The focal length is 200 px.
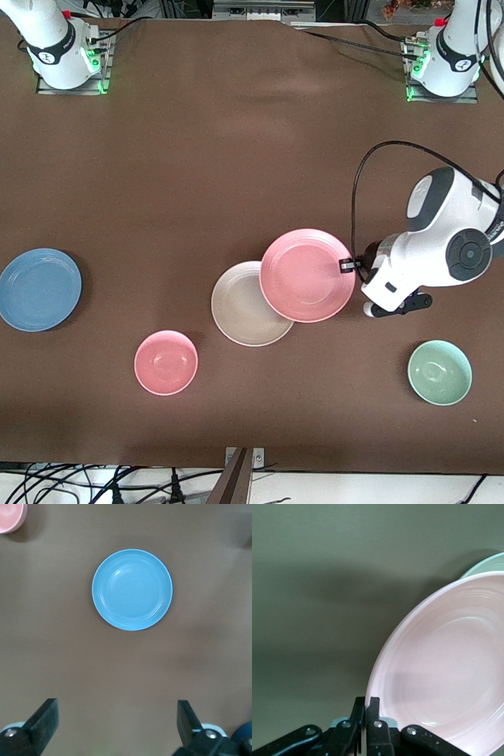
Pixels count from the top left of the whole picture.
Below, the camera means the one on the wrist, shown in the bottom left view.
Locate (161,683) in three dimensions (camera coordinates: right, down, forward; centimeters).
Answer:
(10.5, 15.6, 58.6)

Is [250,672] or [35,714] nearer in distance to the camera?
[35,714]

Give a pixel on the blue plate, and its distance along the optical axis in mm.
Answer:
[133,590], 520 mm

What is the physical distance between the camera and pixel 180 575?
511 millimetres

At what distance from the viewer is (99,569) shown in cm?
50.0

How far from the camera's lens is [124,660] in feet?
1.882

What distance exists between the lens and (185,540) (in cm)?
49.0

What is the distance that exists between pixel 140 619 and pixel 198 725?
1.406ft

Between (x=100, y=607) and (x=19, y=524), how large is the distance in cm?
25.8

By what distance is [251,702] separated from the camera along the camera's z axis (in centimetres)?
58.9

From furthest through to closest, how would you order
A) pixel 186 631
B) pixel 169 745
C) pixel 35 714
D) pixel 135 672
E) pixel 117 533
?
pixel 169 745 > pixel 135 672 > pixel 186 631 > pixel 117 533 > pixel 35 714

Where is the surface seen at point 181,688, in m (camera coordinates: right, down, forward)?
(0.162, 0.169, 0.586)

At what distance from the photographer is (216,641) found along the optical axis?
548 mm

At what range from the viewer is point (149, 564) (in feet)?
1.643

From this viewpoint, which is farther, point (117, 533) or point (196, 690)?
point (196, 690)

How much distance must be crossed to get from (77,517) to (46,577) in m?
0.166

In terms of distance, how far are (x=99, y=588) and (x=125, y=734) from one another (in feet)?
1.497

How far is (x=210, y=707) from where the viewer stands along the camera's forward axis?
1.963ft
